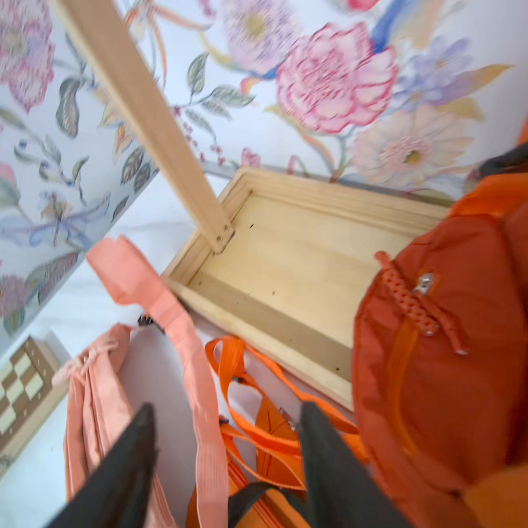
### Estimate depth: the orange bag at x=500, y=319. In cm, please. No need to be exact.
23

### I need to center on the orange bag at x=500, y=319. Shift left or right?
right

